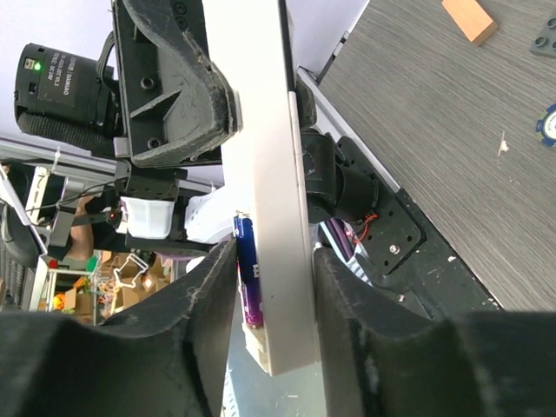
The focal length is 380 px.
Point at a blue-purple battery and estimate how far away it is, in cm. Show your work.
Location: (248, 268)
Endpoints: (243, 215), (254, 327)
Size in pixels = √((254 − 243)² + (327 − 215)²) = 113 px
Physical size ≈ 4.4 cm
Depth = focal length × physical size / size in pixels = 380 × 4.4 / 113 = 14.8 cm
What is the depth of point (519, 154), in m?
0.333
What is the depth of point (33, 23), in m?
0.501
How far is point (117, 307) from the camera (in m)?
3.358
